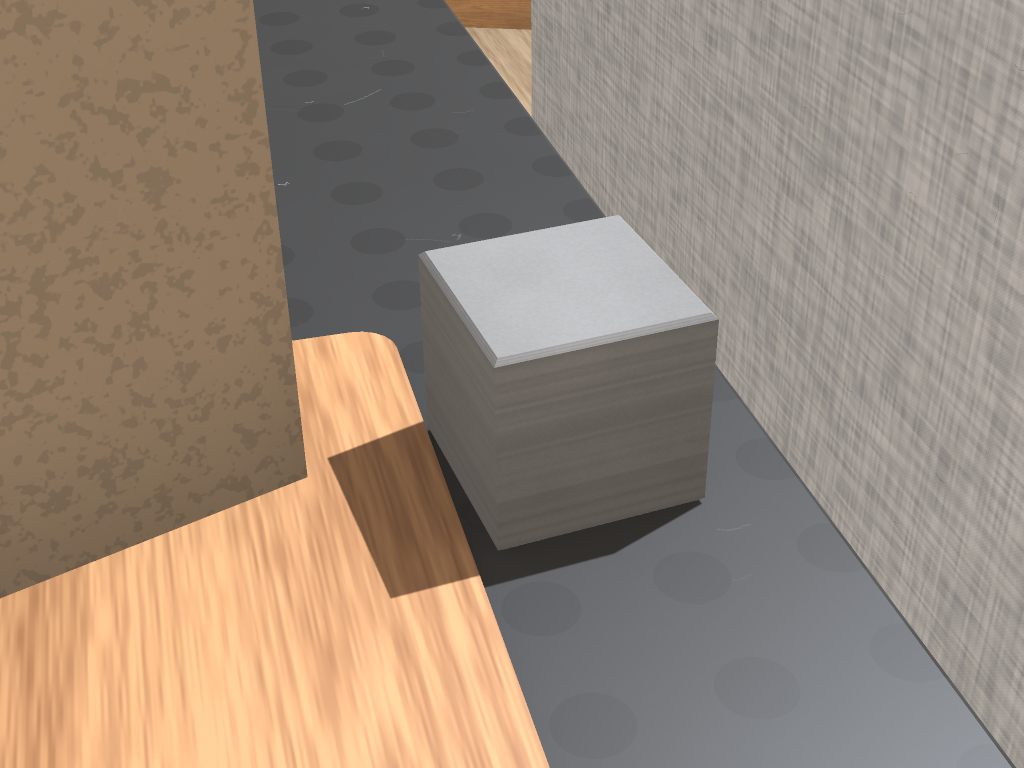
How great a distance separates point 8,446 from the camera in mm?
253

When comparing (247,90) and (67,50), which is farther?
(247,90)

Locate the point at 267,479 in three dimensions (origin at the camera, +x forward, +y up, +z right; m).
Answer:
(0.290, -0.019, -0.049)

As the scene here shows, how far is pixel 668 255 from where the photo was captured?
1024 mm

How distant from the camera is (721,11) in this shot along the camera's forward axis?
0.865m

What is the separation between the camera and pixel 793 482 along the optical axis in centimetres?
29.7

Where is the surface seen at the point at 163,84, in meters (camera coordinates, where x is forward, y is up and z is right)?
(0.238, 0.049, -0.058)

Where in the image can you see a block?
[566,377]

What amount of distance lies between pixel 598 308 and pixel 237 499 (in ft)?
0.270

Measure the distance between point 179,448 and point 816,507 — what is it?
0.414 ft

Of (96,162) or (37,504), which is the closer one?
(96,162)

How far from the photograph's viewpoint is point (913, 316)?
703mm

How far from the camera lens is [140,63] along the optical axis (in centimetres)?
23.4

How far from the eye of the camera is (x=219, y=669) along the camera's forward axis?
9.87 inches

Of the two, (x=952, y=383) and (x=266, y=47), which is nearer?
(x=266, y=47)

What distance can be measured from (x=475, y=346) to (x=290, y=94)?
9.21 inches

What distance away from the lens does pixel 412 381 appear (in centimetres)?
33.0
